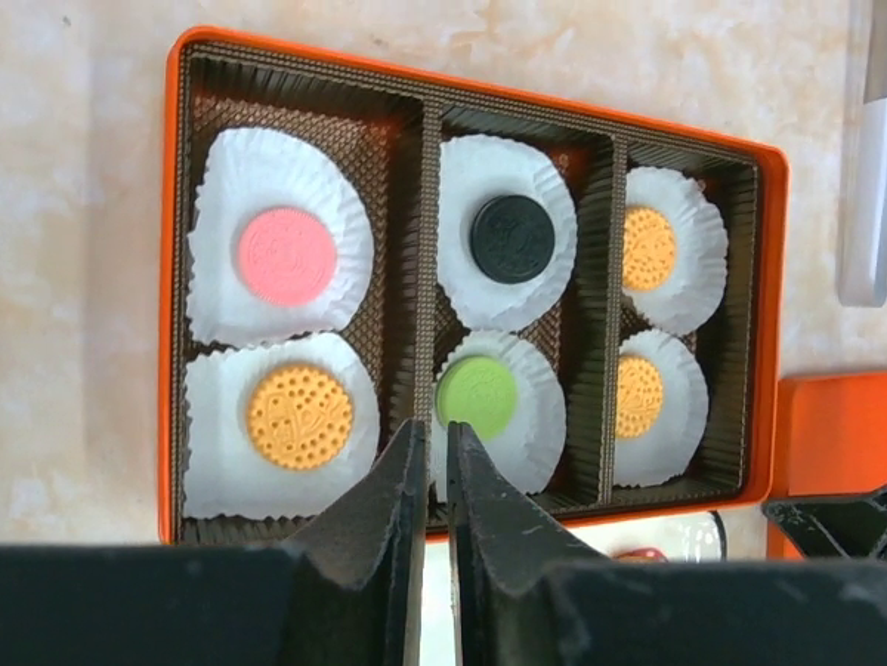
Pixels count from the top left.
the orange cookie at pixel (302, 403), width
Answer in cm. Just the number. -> 4.7
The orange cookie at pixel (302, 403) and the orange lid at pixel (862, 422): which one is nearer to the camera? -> orange cookie
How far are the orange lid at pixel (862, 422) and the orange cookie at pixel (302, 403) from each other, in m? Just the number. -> 0.433
